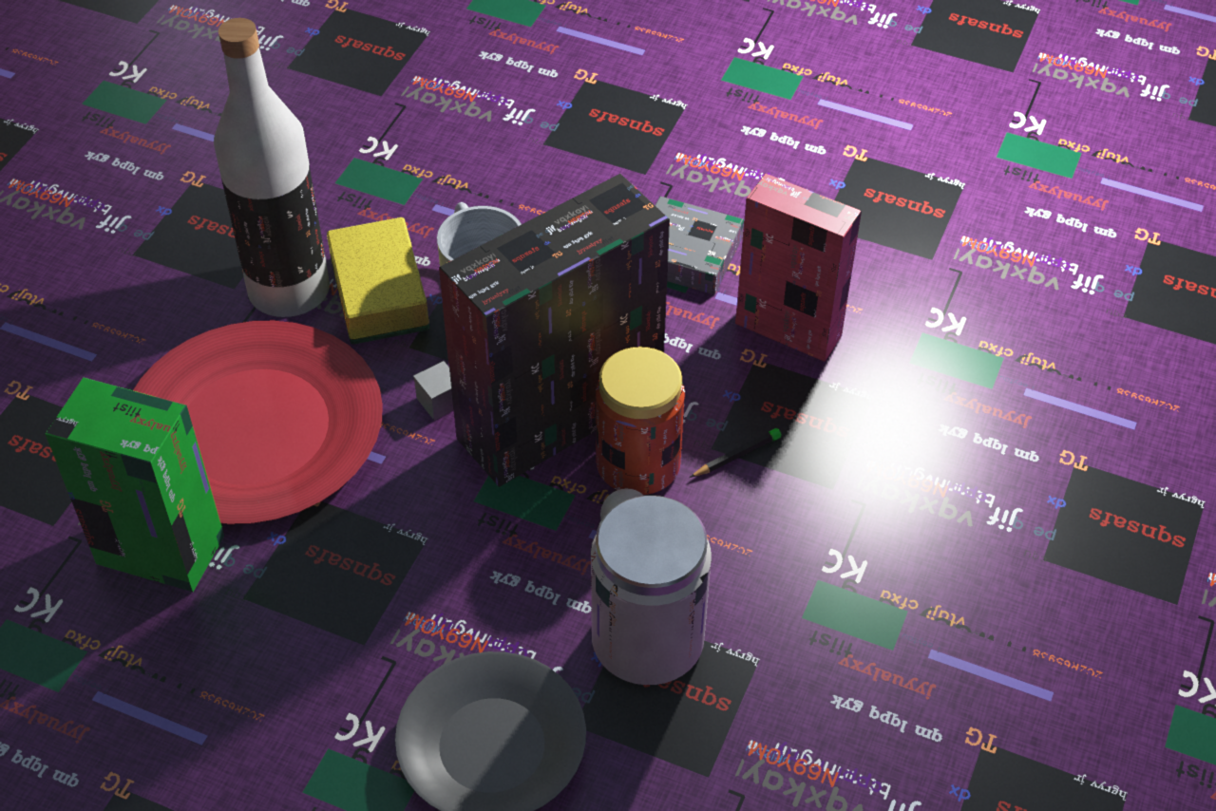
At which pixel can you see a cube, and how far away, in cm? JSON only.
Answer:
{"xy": [434, 390], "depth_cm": 153.9}

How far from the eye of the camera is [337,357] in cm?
158.6

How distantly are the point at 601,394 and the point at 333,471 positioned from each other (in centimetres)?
24.6

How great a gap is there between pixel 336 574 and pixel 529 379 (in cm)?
22.6

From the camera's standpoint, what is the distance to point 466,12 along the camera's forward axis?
1.910 m

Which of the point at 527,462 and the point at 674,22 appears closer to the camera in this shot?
the point at 527,462

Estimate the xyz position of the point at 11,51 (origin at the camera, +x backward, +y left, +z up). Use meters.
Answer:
(-1.868, 0.625, 0.371)

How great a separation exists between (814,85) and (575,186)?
0.941ft

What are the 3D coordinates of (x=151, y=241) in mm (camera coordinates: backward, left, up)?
(-1694, 434, 156)

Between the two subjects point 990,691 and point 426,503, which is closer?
point 990,691

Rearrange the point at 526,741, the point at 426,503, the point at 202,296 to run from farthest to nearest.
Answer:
1. the point at 202,296
2. the point at 426,503
3. the point at 526,741

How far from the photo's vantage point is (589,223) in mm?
1405

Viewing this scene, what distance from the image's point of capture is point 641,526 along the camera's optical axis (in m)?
1.316

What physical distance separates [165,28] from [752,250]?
73.7 centimetres

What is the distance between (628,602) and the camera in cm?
129.9

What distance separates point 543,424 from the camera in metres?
1.491

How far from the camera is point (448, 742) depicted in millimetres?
1355

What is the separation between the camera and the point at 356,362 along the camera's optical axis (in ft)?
5.184

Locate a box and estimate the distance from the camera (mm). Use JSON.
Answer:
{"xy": [137, 482], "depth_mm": 1338}
